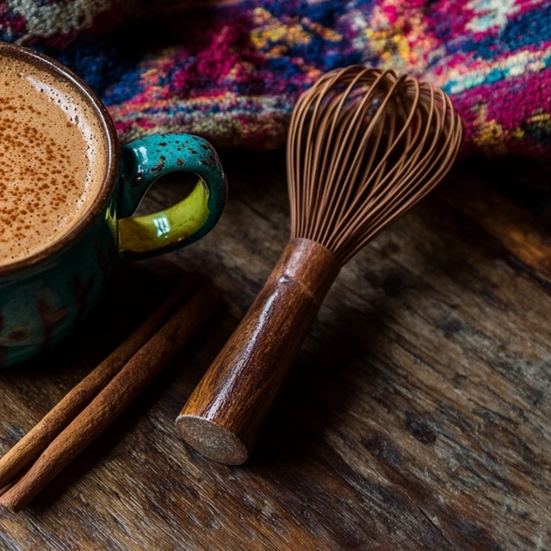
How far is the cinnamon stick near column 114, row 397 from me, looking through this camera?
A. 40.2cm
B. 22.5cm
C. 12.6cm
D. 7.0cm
A
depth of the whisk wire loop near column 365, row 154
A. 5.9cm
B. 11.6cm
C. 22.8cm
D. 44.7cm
D
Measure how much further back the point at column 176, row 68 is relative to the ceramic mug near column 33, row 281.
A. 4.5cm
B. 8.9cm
B
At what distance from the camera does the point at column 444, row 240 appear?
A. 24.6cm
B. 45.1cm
B
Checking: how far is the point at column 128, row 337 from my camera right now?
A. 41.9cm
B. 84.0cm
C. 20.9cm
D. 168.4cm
A
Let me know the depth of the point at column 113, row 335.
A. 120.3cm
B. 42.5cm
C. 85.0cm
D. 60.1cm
B
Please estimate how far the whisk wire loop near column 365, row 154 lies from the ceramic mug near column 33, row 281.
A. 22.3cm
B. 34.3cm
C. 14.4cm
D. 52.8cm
C
